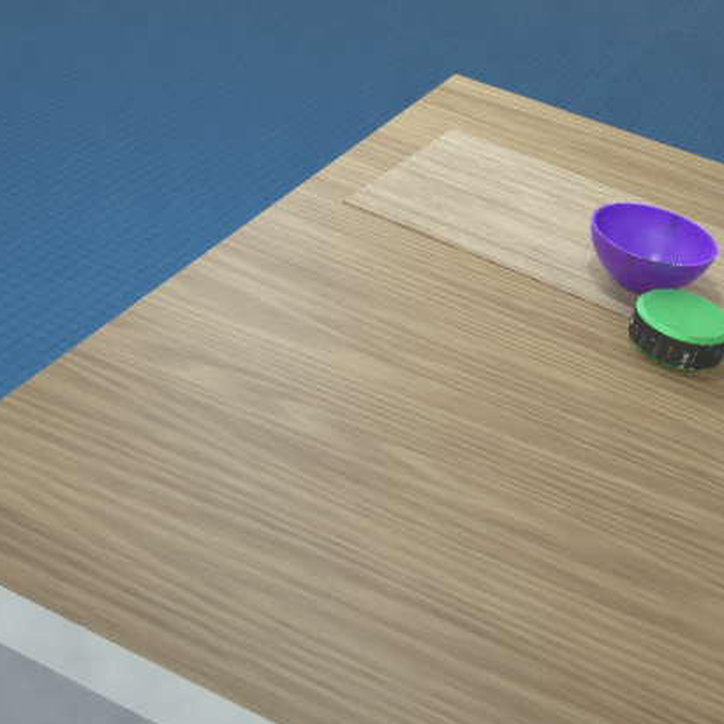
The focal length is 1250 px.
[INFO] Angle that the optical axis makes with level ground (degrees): 33
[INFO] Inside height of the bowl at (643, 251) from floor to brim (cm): 4.8
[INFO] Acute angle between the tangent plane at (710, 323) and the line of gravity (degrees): 90
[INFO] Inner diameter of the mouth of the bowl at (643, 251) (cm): 11.3
